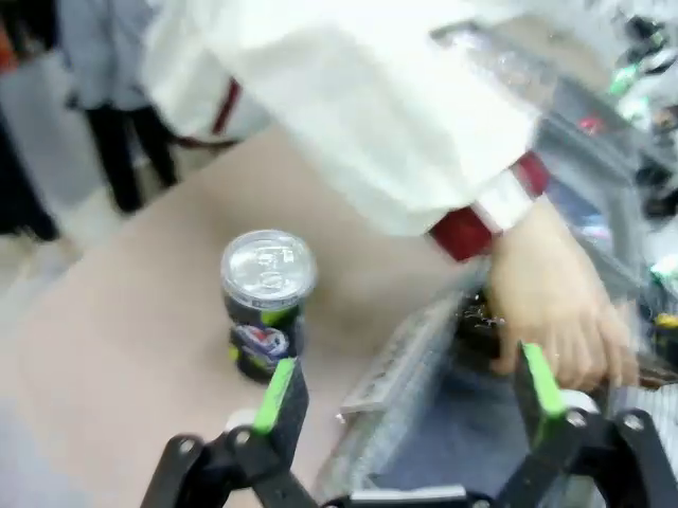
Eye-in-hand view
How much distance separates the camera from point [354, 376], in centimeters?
33.3 centimeters
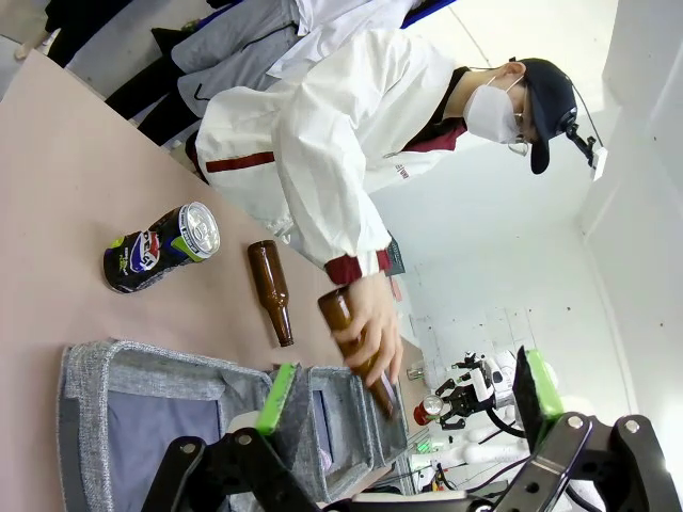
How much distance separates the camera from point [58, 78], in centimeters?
33.3 centimeters
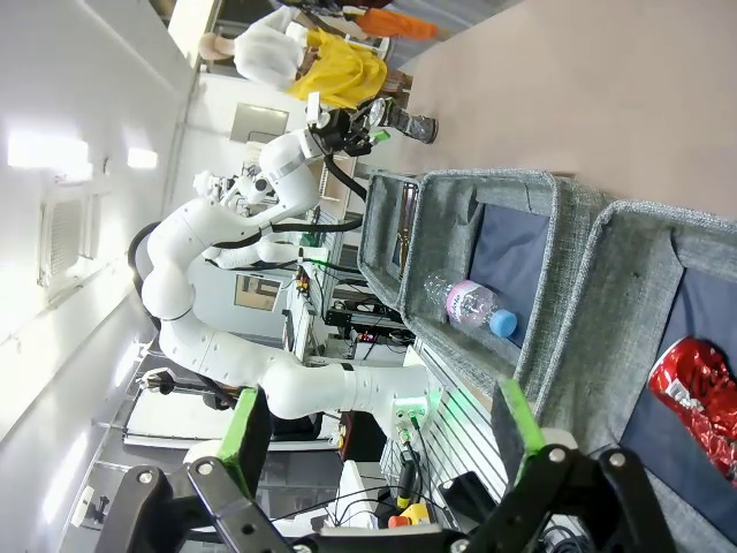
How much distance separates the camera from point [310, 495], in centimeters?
313.2 centimeters
